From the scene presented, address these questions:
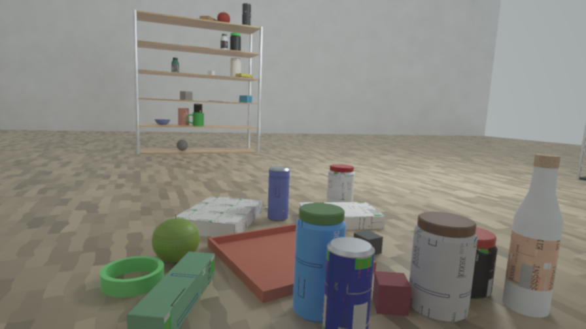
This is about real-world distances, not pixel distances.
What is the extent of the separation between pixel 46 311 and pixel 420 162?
196.3 cm

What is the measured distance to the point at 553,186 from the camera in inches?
19.67

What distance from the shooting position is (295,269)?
488 mm

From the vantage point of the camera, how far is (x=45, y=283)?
0.551m

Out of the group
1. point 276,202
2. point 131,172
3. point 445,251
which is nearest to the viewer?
point 445,251

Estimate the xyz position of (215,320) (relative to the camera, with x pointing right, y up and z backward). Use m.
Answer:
(-0.103, -0.207, -0.475)

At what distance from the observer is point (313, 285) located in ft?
1.527

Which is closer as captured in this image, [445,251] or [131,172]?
[445,251]

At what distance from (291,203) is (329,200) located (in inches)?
4.55

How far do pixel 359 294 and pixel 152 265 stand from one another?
37.4cm

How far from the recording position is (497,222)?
96.7 centimetres

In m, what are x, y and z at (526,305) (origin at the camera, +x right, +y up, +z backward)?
(0.336, -0.203, -0.515)

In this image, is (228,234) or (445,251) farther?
(228,234)

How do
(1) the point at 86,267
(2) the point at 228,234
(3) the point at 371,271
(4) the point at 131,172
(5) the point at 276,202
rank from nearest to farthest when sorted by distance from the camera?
(3) the point at 371,271, (1) the point at 86,267, (2) the point at 228,234, (5) the point at 276,202, (4) the point at 131,172

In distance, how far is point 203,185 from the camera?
4.200 ft

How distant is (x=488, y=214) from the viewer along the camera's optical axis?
3.438 ft

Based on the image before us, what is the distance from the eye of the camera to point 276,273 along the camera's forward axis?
1.997ft

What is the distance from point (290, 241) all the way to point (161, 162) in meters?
1.186

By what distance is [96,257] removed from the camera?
0.650m

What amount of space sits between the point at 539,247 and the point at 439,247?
0.497 ft

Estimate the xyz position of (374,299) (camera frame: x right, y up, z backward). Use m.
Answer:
(0.121, -0.200, -0.531)

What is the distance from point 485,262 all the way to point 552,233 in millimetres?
98
